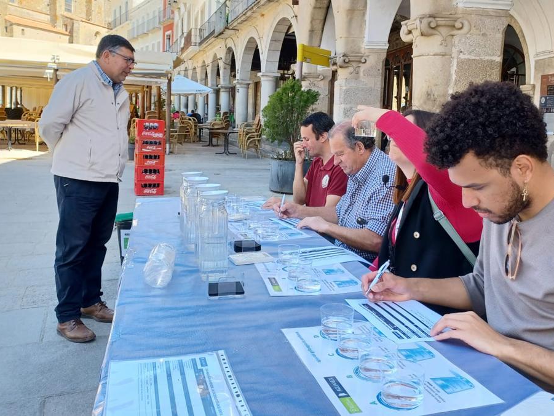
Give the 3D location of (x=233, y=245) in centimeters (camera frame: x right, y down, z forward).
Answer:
(-20, 17, 247)

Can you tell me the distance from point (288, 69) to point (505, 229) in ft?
70.4

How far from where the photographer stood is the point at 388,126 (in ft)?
7.33

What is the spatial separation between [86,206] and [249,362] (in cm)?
220

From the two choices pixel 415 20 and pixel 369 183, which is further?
pixel 415 20

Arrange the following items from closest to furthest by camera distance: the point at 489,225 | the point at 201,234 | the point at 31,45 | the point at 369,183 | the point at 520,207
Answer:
the point at 520,207
the point at 489,225
the point at 201,234
the point at 369,183
the point at 31,45

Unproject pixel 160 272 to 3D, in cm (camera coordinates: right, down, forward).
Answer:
(-41, 23, 188)

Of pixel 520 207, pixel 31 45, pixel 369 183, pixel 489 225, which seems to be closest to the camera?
pixel 520 207

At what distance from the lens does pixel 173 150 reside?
1593cm

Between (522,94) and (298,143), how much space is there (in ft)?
9.79

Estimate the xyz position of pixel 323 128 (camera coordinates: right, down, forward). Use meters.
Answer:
(0.35, -0.61, 4.02)

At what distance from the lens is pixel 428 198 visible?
212cm

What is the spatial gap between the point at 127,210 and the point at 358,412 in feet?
19.8

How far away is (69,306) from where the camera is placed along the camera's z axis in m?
3.12

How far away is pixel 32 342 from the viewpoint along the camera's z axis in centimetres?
306

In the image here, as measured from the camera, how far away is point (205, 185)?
294cm

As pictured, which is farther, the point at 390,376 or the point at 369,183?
the point at 369,183

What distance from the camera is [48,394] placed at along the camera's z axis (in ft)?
8.16

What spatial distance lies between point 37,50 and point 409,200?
40.7 ft

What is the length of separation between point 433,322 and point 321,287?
0.43 meters

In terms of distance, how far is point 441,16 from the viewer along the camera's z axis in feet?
17.4

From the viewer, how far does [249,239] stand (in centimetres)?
256

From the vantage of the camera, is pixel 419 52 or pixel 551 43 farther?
pixel 551 43
